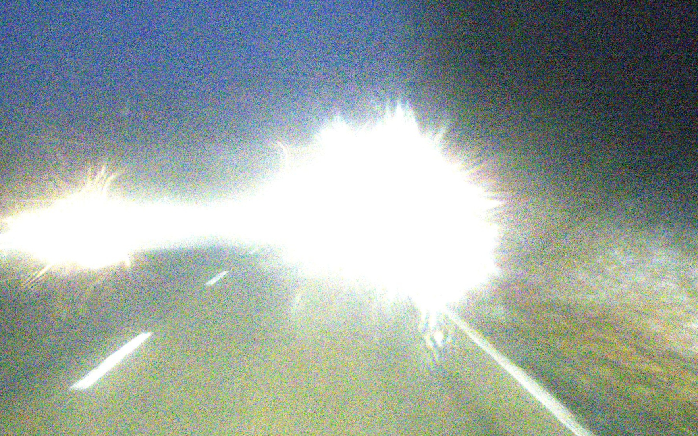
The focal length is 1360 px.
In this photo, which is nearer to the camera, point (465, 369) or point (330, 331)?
point (465, 369)

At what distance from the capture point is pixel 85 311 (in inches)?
695

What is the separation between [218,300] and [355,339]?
18.8 feet

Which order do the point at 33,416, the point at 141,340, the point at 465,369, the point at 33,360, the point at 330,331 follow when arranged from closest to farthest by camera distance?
the point at 33,416 → the point at 465,369 → the point at 33,360 → the point at 141,340 → the point at 330,331

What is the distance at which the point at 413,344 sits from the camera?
14.0m

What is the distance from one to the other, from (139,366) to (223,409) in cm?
236

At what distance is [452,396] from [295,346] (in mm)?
3363

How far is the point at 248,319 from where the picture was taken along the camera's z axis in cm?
1648

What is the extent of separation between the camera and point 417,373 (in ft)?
39.2

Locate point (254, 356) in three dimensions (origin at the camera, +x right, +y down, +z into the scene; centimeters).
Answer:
(-89, 129, 1273)

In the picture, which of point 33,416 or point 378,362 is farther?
point 378,362

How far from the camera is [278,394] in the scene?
33.4 feet

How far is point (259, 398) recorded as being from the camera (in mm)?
10202

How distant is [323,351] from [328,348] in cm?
31

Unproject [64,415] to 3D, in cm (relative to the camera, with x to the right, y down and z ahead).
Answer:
(-195, 135, 934)

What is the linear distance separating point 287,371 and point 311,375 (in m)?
0.31

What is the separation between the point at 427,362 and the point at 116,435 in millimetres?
4389

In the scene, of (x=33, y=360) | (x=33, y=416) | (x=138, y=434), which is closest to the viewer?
(x=138, y=434)

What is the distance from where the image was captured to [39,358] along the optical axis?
12.8 metres

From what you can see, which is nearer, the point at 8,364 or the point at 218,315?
the point at 8,364

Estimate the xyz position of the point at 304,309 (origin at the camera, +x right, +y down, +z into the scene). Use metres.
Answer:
(-0.59, 1.19, 17.83)

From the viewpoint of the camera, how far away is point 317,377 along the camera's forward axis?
11389 mm

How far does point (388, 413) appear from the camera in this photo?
9.47m
